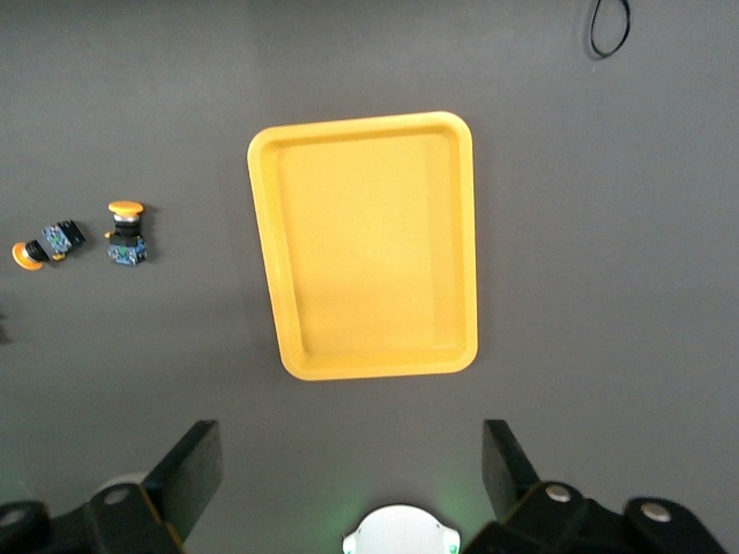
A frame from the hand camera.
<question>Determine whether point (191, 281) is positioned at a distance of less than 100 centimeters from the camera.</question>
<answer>Yes</answer>
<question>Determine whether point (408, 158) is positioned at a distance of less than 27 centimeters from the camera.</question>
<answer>No</answer>
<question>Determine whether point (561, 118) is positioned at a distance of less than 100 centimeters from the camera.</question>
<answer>Yes</answer>
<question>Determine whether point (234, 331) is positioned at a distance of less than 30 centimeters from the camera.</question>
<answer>No</answer>
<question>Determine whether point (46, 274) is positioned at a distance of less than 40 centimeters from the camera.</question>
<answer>No</answer>
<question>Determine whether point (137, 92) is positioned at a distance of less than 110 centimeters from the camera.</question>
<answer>Yes</answer>
